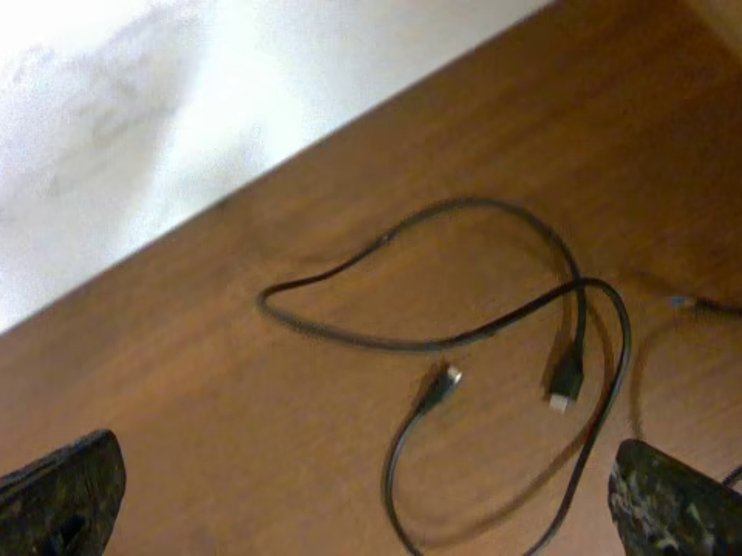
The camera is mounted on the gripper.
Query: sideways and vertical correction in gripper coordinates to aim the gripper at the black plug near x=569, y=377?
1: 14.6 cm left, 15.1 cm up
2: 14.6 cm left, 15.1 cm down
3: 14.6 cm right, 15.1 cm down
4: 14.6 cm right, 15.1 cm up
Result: 3
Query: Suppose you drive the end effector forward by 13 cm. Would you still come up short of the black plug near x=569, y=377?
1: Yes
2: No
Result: 1
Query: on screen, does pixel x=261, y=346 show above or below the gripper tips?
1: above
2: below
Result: 1
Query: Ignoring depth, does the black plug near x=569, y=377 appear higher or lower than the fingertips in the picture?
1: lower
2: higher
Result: 2
